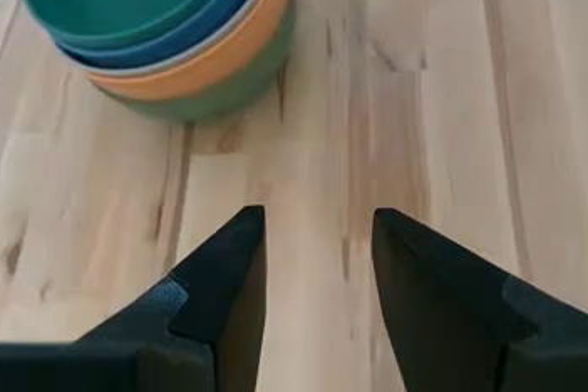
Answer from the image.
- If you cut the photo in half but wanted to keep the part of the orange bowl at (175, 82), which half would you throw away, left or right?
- Right
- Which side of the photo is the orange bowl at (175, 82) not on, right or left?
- Right
